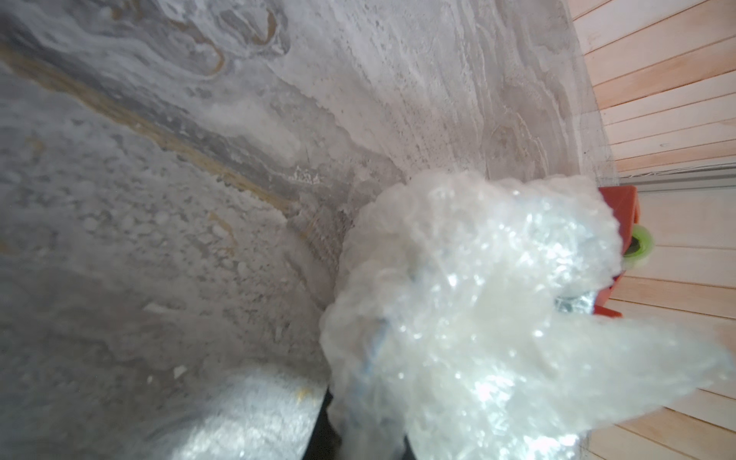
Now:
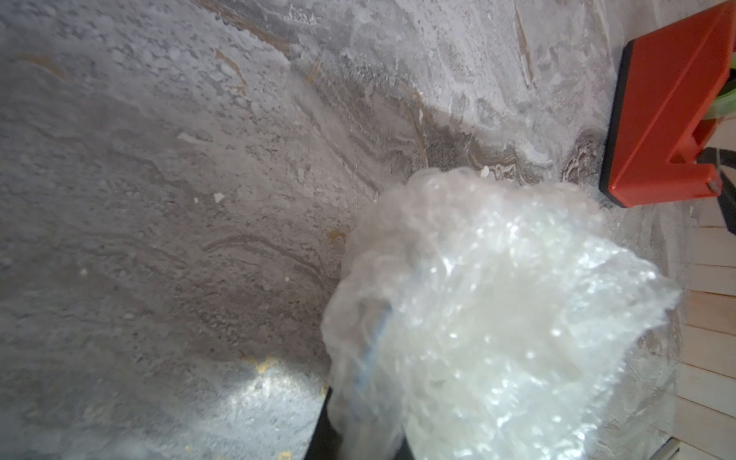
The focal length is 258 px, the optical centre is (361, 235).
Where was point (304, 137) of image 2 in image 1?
[288, 293]
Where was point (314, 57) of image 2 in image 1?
[312, 213]
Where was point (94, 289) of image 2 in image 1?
out of view
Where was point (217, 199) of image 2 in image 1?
[177, 375]
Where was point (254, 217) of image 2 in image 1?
[216, 389]
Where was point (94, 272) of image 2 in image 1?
out of view
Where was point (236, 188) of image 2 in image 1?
[202, 358]
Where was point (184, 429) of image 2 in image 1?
out of view
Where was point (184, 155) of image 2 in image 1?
[146, 329]
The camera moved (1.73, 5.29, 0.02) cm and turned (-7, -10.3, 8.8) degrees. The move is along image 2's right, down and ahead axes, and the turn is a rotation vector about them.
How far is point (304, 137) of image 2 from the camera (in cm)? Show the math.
Same point in image 1: (288, 293)
Lens distortion: small
Corrected for the turn = (288, 293) rotated by (7, 10.3, -8.8) degrees = (344, 266)
Disparity in y = 266 - 137 = 129 px
Pixels from centre = 266 - 235 = 31 px
Depth = (focal length × move down - pixels from centre × move ahead) / disparity = (258 × 5.29 - 31 × 0.02) / 129 = (1364.82 - 0.62) / 129 = 1364.2 / 129 = 10.6 cm
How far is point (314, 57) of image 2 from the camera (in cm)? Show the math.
Same point in image 1: (312, 213)
Lens distortion: small, but non-square pixels can throw off triangulation
Depth by eye ≈ 11.4 cm
